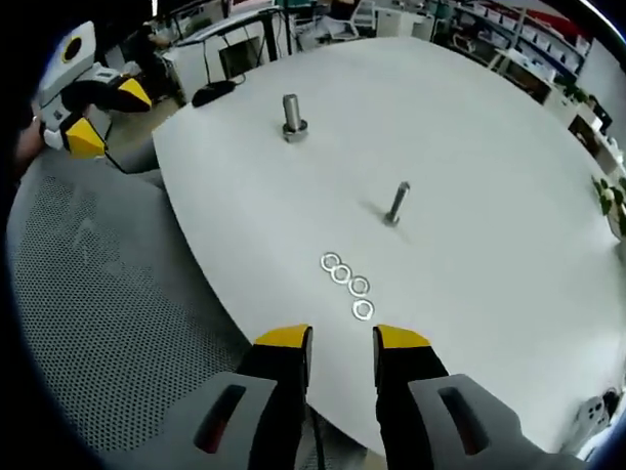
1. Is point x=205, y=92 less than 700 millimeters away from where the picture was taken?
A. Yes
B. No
A.
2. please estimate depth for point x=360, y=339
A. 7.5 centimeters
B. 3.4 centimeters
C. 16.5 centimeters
C.
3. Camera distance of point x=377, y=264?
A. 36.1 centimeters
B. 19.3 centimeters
B.
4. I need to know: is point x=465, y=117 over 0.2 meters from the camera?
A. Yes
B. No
A.
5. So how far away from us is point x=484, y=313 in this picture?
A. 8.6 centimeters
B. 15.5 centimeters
B.
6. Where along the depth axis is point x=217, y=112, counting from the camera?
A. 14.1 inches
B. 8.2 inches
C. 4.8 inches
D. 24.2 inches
A.
